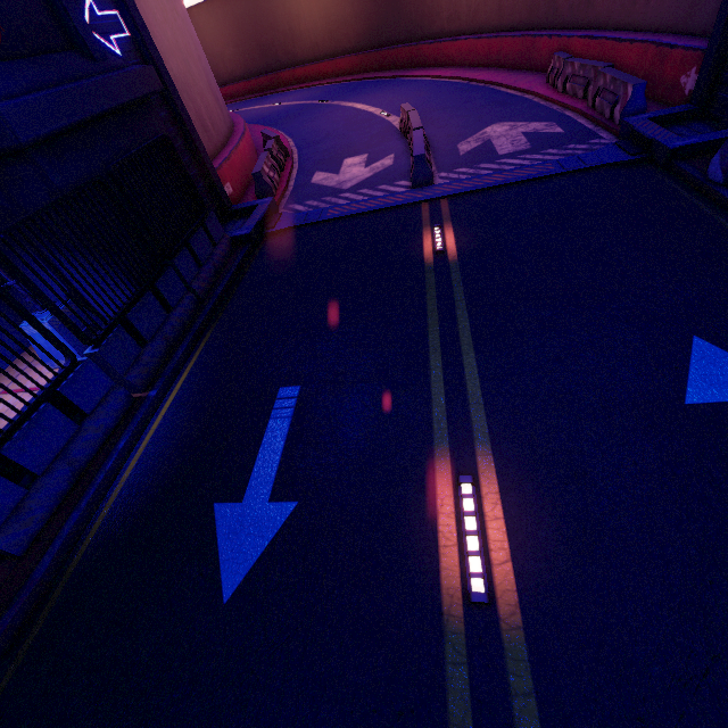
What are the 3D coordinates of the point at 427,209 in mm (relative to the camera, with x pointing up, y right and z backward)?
(3884, 1591, -9172)

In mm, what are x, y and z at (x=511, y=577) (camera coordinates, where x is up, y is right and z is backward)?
(-1952, 1348, -3332)

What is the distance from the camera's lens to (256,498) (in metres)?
4.52

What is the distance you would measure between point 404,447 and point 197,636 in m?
2.87

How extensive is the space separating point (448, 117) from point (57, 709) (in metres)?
18.5

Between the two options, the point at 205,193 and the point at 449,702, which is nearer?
the point at 449,702

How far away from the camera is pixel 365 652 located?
10.5 ft

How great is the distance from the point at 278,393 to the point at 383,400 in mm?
1753

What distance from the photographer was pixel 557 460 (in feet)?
13.1

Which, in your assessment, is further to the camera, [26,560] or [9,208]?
[9,208]

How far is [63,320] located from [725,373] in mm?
8648

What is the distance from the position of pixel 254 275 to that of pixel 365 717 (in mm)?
8182

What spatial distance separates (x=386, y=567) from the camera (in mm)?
3635

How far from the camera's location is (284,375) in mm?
6008

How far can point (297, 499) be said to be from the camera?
4379 millimetres

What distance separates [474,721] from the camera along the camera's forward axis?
9.01 feet

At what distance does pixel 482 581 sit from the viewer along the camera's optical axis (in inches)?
130

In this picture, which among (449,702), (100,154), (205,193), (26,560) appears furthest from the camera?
(205,193)

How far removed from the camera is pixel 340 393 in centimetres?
545

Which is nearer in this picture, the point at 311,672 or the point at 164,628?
the point at 311,672

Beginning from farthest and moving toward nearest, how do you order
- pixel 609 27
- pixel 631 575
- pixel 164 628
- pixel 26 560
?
pixel 609 27, pixel 26 560, pixel 164 628, pixel 631 575

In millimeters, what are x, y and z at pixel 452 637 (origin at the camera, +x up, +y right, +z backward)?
(-2350, 757, -3127)

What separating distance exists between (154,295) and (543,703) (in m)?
7.79
